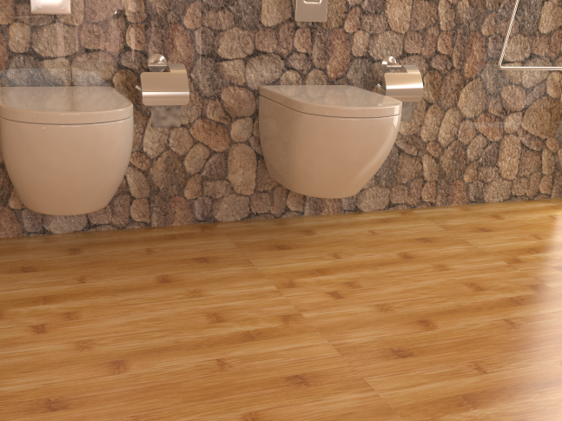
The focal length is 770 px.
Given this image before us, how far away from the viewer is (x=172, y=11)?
260 cm

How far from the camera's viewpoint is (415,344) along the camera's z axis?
77.2 inches

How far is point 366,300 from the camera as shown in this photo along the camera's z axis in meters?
2.23

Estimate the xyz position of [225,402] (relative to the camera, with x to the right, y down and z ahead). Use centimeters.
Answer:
(-12, 42, 165)

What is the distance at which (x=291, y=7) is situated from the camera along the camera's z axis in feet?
8.99

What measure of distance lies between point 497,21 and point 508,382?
1740 mm

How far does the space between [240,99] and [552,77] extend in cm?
137

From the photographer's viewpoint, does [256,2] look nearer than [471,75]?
Yes

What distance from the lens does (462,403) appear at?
5.52 ft

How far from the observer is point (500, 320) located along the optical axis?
6.97 feet

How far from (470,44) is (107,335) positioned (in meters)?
1.88

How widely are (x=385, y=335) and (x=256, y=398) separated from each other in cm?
48

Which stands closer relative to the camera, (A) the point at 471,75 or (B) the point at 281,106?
(B) the point at 281,106

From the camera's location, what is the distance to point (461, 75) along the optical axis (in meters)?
3.06

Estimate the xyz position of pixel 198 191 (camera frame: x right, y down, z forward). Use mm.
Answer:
(-298, -68, 2805)

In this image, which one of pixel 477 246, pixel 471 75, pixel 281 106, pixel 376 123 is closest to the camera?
pixel 376 123

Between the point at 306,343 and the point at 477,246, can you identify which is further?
the point at 477,246

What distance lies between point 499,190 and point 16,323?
211 centimetres

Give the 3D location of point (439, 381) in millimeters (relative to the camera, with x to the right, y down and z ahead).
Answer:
(370, 400, 1774)

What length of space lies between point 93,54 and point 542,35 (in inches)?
70.3

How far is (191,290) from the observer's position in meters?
2.25

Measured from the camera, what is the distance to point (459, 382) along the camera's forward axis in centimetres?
177

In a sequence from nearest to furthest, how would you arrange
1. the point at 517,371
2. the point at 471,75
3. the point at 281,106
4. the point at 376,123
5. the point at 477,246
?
the point at 517,371
the point at 376,123
the point at 281,106
the point at 477,246
the point at 471,75
